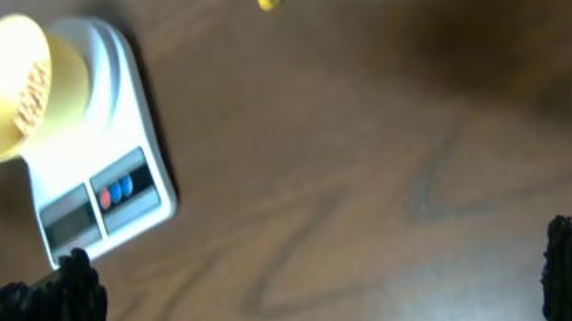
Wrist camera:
[INFO] fingertips to the scale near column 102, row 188 along approach axis: 24.6 centimetres
[INFO] fingertip-to-scale lateral offset: 17.6 centimetres left
